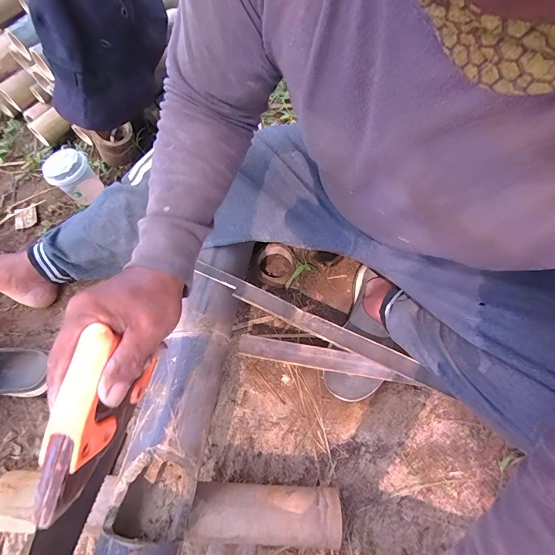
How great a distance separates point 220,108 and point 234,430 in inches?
19.67

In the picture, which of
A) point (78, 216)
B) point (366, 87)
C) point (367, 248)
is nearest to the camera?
point (366, 87)

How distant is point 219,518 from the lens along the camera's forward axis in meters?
0.437

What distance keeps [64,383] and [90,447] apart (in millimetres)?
56

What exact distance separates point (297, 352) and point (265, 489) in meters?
0.203

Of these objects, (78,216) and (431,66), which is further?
(78,216)

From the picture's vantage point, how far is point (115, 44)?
1.797ft

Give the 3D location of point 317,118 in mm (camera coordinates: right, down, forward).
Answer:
(32, -125, 256)

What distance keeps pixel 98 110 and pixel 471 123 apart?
1.964 feet

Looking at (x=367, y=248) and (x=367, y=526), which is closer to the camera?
(x=367, y=248)

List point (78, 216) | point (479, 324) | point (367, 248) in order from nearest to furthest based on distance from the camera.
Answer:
1. point (479, 324)
2. point (367, 248)
3. point (78, 216)

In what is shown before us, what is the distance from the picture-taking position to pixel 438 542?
0.496 meters

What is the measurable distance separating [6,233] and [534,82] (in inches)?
36.74

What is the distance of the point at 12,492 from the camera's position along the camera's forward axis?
0.451 meters

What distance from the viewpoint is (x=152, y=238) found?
0.955 feet

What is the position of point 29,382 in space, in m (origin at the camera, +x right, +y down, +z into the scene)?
(-0.439, 0.187, 0.577)

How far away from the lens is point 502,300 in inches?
12.52

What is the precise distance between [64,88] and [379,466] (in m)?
0.813

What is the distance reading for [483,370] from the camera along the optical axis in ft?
1.026

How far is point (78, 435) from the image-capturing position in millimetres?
233

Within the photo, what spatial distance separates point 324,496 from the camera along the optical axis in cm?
45.8

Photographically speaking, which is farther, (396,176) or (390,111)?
(396,176)

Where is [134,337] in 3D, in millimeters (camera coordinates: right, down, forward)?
(-110, 46, 251)
